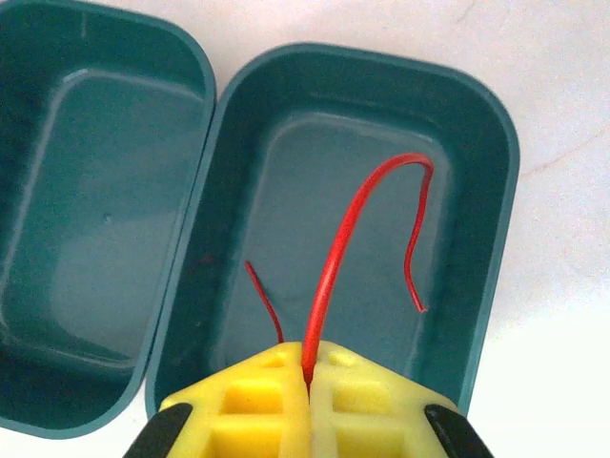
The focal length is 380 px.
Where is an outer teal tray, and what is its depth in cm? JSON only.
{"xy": [312, 114], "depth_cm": 26.1}
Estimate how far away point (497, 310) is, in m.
0.25
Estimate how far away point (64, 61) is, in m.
0.27
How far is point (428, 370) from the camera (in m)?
0.23
